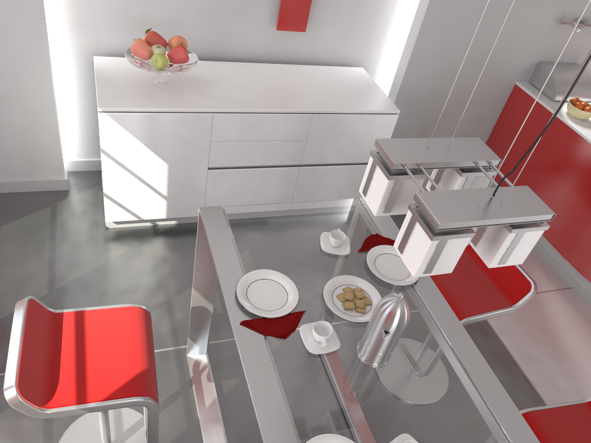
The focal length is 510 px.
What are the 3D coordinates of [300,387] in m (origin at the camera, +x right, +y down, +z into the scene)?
(0.02, 0.48, 1.50)

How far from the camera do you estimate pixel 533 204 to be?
111cm

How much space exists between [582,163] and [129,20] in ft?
10.2

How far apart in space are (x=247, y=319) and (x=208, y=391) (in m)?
1.01

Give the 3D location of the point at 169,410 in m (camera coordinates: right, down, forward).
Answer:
(-0.59, 0.89, 2.42)

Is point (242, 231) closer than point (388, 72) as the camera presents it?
Yes

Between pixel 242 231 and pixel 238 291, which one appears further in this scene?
pixel 242 231

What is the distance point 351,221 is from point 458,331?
0.62m

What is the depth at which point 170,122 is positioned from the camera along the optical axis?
2.82 meters

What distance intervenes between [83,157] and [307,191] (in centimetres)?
157

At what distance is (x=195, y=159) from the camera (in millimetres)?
3038

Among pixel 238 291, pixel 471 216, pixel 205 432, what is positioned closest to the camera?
pixel 471 216

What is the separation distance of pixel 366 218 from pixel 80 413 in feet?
4.19

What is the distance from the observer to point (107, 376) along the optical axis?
169 cm

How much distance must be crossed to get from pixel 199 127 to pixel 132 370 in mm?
1564

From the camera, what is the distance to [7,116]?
300 cm

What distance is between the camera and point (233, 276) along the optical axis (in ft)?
5.84

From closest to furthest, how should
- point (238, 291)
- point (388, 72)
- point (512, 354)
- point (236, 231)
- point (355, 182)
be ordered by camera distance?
point (238, 291) → point (236, 231) → point (512, 354) → point (355, 182) → point (388, 72)

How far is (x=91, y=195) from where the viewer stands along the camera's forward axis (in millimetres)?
3439

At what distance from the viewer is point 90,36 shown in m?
3.05

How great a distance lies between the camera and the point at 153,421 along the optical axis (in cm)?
177

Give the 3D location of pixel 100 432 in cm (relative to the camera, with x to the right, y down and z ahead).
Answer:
(-79, 86, 209)

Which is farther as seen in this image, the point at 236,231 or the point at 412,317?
the point at 236,231
